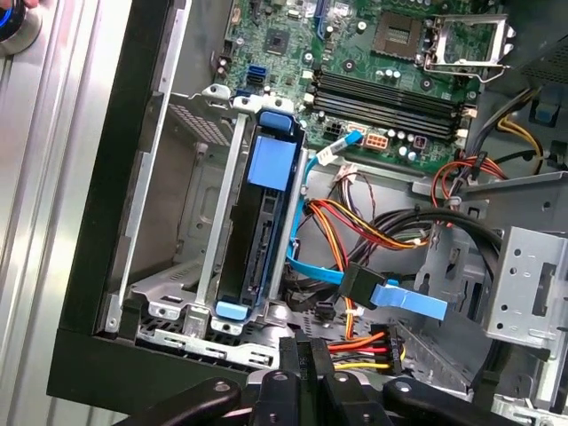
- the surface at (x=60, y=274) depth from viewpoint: 35.2 centimetres
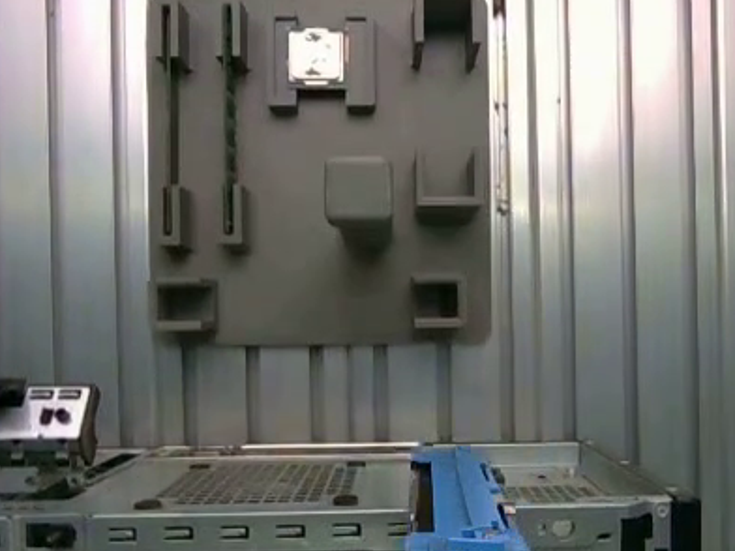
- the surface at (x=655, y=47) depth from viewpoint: 47.5 centimetres
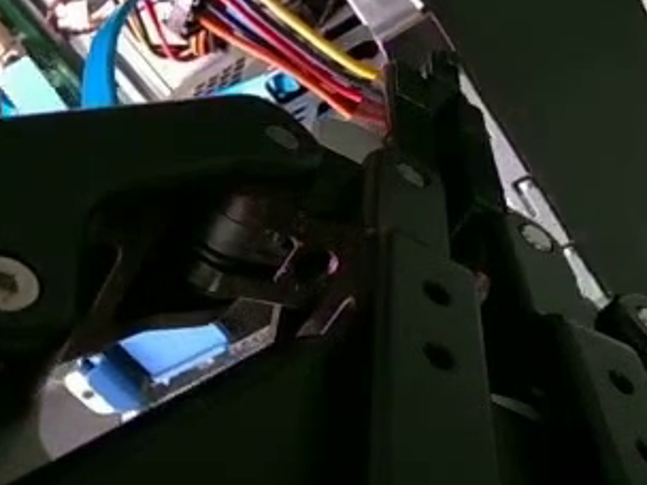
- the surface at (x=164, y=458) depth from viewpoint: 7.1 centimetres
